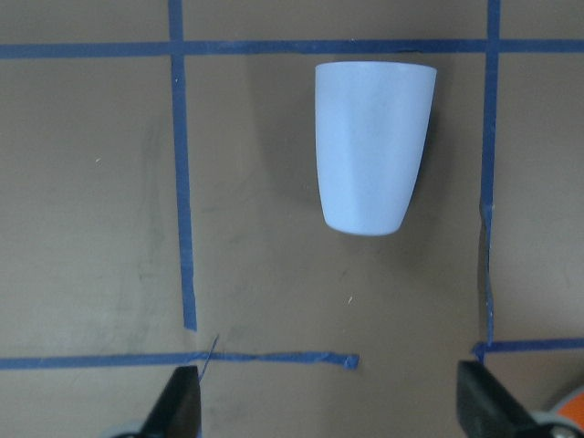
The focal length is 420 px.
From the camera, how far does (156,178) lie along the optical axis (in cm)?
32.1

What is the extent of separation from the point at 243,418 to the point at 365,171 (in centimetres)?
23.1

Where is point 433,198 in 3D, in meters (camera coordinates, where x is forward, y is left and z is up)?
(0.333, -0.111, 0.017)

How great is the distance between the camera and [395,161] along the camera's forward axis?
0.881 feet

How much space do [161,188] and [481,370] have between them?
257mm

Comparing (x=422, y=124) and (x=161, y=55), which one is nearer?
(x=422, y=124)

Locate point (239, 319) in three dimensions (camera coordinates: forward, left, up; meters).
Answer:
(0.340, 0.043, -0.080)

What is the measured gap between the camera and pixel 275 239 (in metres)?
0.33

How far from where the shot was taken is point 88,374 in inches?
13.46

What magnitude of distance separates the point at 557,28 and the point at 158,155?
1.035 feet

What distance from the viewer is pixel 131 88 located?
0.31m

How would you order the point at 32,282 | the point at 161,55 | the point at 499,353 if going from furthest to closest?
the point at 499,353 → the point at 32,282 → the point at 161,55

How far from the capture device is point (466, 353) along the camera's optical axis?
35.2 centimetres

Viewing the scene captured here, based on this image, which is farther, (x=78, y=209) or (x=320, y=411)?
(x=320, y=411)

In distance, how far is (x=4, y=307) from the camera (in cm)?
33.1

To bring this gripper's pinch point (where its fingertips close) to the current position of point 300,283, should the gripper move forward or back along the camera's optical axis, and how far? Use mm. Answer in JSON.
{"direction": "forward", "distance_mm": 177}

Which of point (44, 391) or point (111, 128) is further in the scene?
point (44, 391)

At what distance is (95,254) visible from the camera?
1.076 ft

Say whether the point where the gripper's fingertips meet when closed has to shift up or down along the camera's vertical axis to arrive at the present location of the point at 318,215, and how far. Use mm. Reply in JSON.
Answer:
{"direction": "up", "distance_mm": 61}

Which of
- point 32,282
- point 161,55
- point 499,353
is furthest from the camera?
point 499,353

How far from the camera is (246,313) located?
34.0 cm

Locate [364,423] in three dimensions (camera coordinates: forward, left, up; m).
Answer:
(0.358, -0.060, -0.172)

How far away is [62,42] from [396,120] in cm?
24.3

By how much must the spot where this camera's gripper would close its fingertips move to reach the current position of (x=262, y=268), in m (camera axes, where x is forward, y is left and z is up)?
(0.174, 0.037, 0.020)

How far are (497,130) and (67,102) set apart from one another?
32.4 cm

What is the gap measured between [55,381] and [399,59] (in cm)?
37.1

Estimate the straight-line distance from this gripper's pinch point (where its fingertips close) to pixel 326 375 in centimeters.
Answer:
20.3
